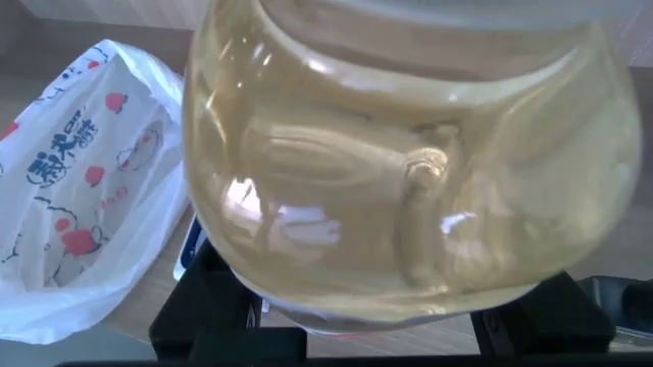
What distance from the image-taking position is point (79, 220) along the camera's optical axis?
1.428 feet

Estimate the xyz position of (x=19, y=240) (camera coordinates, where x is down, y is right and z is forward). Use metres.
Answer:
(0.068, -0.356, 0.389)

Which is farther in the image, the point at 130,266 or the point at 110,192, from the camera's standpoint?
the point at 110,192

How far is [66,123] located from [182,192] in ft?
0.543

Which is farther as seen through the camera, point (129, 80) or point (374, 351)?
point (129, 80)

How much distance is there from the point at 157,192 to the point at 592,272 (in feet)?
1.635

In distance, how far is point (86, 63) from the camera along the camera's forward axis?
406 millimetres

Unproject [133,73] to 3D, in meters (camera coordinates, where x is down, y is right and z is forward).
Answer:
(-0.144, -0.255, 0.444)

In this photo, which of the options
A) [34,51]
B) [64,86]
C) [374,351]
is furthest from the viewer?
[34,51]

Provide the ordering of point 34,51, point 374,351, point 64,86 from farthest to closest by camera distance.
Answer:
point 34,51 → point 64,86 → point 374,351

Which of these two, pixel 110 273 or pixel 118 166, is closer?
pixel 110 273

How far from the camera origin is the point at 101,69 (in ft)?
1.375

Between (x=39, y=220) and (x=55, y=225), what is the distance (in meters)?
0.021

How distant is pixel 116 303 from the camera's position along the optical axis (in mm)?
370

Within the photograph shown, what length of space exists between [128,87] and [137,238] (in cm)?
20.8

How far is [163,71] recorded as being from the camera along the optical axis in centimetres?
42.2

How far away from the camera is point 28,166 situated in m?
0.369

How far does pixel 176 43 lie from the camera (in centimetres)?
60.8

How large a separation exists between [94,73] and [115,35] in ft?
0.983

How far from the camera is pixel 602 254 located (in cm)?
33.3

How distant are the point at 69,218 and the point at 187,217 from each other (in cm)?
16.2

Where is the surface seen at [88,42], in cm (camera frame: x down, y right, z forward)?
(-27.3, -46.1, 64.9)

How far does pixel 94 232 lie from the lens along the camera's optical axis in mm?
427
